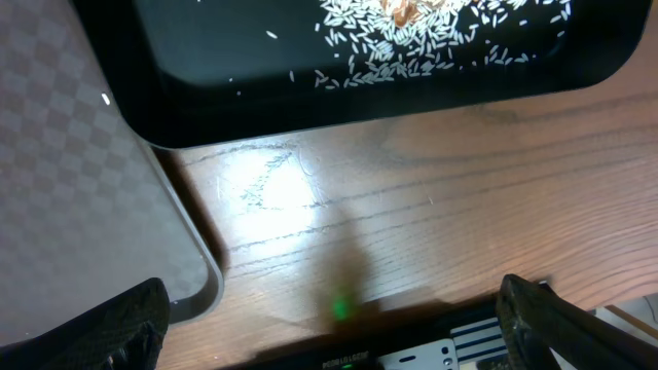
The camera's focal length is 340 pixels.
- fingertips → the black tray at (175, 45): 17.2 centimetres.
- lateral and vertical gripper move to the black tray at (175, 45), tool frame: 8.7 centimetres left and 6.4 centimetres up.
